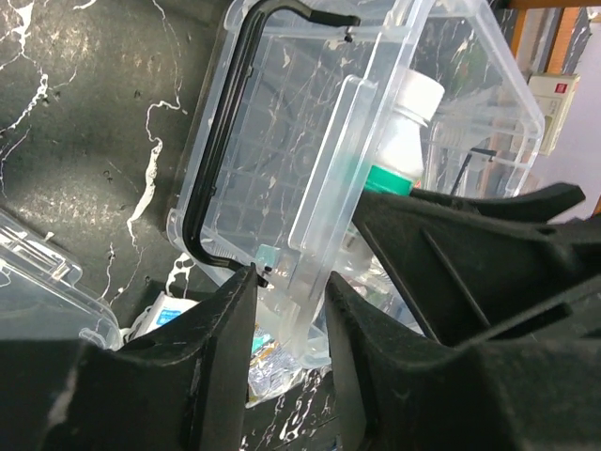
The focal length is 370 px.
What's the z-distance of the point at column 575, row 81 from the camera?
Approximately 50.2 centimeters

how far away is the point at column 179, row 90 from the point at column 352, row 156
Approximately 12.1 centimeters

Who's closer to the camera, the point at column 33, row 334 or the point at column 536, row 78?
The point at column 33, row 334

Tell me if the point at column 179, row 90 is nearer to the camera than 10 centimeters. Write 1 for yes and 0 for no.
0

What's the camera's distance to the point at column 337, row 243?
Approximately 13.0 centimeters

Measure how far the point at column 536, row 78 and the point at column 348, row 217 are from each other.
Approximately 55.8 centimeters

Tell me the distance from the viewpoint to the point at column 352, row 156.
Approximately 12.4 centimeters

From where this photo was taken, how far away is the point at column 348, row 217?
Approximately 13.0 centimeters

